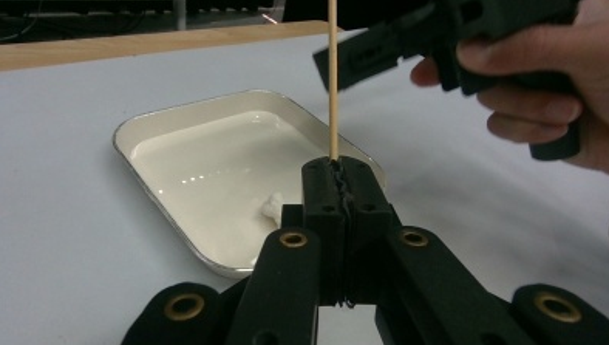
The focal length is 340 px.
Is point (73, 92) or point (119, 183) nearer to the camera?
point (119, 183)

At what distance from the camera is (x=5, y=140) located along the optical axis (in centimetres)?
21.9

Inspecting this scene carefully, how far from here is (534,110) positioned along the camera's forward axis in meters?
0.184

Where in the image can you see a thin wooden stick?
[331, 65]

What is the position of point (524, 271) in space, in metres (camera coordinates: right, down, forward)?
(0.153, 0.069, 0.232)

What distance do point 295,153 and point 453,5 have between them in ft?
0.523

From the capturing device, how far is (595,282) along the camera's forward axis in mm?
240

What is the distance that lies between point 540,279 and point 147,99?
1.090ft

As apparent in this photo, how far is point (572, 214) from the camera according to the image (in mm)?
297

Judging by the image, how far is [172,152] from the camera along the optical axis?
0.243 m

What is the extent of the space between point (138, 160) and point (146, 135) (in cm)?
2.4

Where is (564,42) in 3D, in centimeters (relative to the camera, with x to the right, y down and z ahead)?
(11.9, -5.9, 15.3)

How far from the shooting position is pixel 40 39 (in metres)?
1.469

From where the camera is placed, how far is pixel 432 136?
347mm

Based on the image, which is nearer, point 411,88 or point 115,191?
point 115,191

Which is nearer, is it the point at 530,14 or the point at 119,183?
the point at 530,14

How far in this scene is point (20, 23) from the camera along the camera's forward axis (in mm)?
1504

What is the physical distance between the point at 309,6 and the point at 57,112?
119.1 cm
